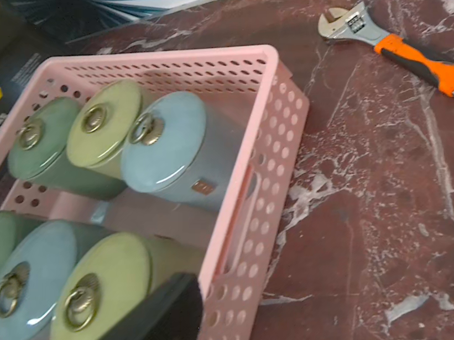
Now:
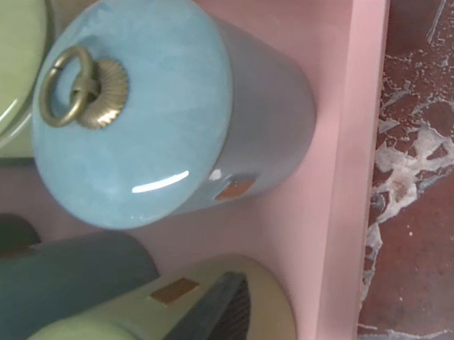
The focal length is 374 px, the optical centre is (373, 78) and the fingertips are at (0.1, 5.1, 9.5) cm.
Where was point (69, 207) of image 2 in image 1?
[129, 180]
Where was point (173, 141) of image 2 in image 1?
[176, 151]
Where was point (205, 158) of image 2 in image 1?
[187, 159]
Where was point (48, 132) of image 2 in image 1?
[129, 148]
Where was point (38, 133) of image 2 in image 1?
[125, 149]
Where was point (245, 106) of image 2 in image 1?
[210, 142]
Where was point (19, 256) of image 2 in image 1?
[98, 228]
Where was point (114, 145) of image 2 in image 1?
[152, 152]
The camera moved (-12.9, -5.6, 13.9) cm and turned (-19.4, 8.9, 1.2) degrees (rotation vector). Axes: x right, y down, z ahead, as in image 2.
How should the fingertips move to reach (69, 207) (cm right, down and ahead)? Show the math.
Match in image 1: (129, 180)
Lens distortion: small
Corrected for the turn = (129, 180) rotated by (19.4, -8.9, -1.2) degrees = (49, 61)
Shift in y = 61 − 207 = -146 px
Pixels from centre = 61 − 78 = -17 px
Depth = (focal length × move down − pixels from centre × move ahead) ÷ shift = (374 × (-5.6) − (-17) × 13.9) ÷ (-146) = (-2094.4 − (-236.3)) ÷ (-146) = -1858.1 ÷ (-146) = 12.7 cm
Right of the camera ≈ -10.4 cm
Down from the camera ≈ 4.1 cm
Offset = (right, down, depth) − fingertips = (-10.4, 4.1, 12.7) − (0.1, 5.1, 9.5) = (-10.5, -1.0, 3.2) cm
Is that point where the fingertips would close? no
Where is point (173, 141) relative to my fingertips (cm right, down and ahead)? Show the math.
Match in image 1: (176, 151)
Lens distortion: small
Corrected for the turn = (176, 151) rotated by (19.4, -8.9, -1.2) degrees = (97, 29)
Shift in y = 29 − 141 = -112 px
Pixels from centre = 29 − 78 = -49 px
Depth = (focal length × move down − pixels from centre × move ahead) ÷ shift = (374 × (-5.6) − (-49) × 13.9) ÷ (-112) = (-2094.4 − (-681.1)) ÷ (-112) = -1413.3 ÷ (-112) = 12.6 cm
Right of the camera = (x − centre x) × depth ÷ focal length = (173 − 373) × 12.6 ÷ 374 = -6.7 cm
Down from the camera = (y − centre y) × depth ÷ focal length = (141 − 78) × 12.6 ÷ 374 = 2.1 cm
Offset = (right, down, depth) − fingertips = (-6.7, 2.1, 12.6) − (0.1, 5.1, 9.5) = (-6.8, -3.0, 3.1) cm
Is that point where the fingertips would close? no
